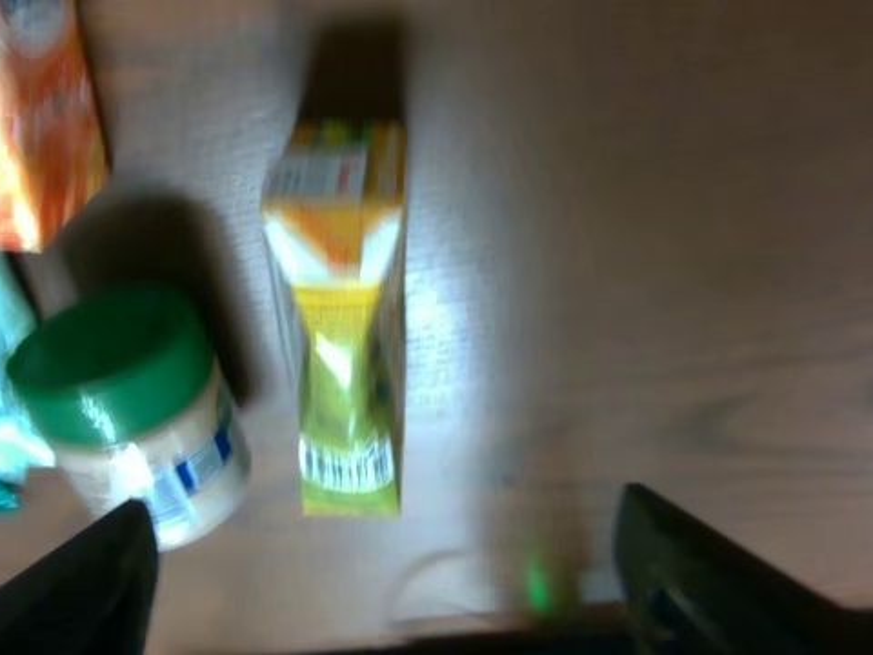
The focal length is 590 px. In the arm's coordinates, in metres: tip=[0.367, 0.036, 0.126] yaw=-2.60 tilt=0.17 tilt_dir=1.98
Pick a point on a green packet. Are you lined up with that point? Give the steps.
Green packet: at (335, 199)
Where the gripper would land: (380, 293)
Gap right in the picture ≈ -0.012 m
Gap up in the picture ≈ 0.023 m
Picture right, in the arm's axes = (cos(yaw), sin(yaw)) = (cos(-2.60), sin(-2.60)) = (-0.857, -0.516)
Picture up, in the arm's axes = (-sin(yaw), cos(yaw)) = (0.516, -0.857)
Move = gap right * picture right + gap up * picture up = -0.012 * (-0.857, -0.516) + 0.023 * (0.516, -0.857) = (0.022, -0.014) m
Target = tip + move = (0.367, 0.036) + (0.022, -0.014) = (0.389, 0.022) m
Distance to move = sqrt(0.022^2 + (-0.014)^2) = 0.026 m
Lined up (within 0.02 m)? 0.026 >= 0.02, so no
